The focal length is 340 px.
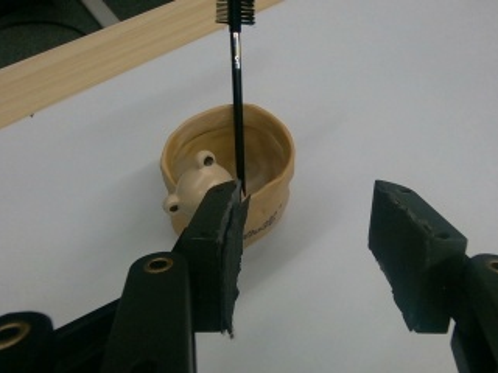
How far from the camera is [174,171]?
0.202 m

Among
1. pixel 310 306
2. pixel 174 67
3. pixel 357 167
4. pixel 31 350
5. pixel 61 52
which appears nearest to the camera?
pixel 31 350

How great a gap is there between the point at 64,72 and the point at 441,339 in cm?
41.3

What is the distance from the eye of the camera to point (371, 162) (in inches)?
11.21

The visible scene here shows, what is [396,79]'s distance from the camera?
1.091ft

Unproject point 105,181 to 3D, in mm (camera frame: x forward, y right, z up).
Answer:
(275, -113, 4)

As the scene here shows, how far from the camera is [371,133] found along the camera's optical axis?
0.984 feet

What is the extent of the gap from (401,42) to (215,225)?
0.373 meters

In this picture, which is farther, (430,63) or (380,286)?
(430,63)

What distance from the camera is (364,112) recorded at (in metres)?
0.311

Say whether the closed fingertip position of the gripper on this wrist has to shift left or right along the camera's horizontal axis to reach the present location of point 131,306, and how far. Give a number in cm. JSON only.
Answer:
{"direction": "left", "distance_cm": 4.0}

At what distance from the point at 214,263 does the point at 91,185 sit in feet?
0.755

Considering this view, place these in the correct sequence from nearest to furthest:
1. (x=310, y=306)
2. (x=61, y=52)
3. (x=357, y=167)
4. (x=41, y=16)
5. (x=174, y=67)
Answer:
(x=310, y=306)
(x=357, y=167)
(x=174, y=67)
(x=61, y=52)
(x=41, y=16)

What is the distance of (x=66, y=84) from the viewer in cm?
35.2

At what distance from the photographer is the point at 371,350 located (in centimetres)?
21.5

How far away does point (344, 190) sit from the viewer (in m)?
0.272

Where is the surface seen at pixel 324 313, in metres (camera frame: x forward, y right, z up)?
(0.227, 0.052, -0.087)

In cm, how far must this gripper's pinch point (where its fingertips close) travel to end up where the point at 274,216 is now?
11.7

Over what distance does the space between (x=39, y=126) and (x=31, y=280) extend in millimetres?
133

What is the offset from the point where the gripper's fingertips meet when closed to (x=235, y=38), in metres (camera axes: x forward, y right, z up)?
(0.073, -0.027, 0.087)

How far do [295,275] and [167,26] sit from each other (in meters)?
0.317

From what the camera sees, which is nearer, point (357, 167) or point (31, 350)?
point (31, 350)

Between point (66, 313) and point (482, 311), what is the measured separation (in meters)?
0.242

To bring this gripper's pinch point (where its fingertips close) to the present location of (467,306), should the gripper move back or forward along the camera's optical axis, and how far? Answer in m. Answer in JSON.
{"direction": "back", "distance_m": 0.047}

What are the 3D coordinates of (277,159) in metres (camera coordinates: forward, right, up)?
(0.221, 0.019, 0.018)

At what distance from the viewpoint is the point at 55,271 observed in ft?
0.793
